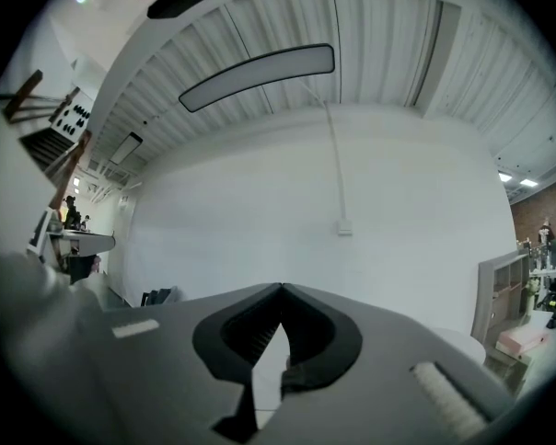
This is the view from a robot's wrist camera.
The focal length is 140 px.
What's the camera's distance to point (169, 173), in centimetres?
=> about 157.1 cm
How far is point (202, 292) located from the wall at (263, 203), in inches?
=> about 34.4 in
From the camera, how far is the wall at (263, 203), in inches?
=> about 39.4 in
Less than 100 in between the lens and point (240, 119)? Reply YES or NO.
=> YES
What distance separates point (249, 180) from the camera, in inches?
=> about 43.1 in
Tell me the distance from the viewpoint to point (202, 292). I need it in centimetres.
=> about 98.9 cm
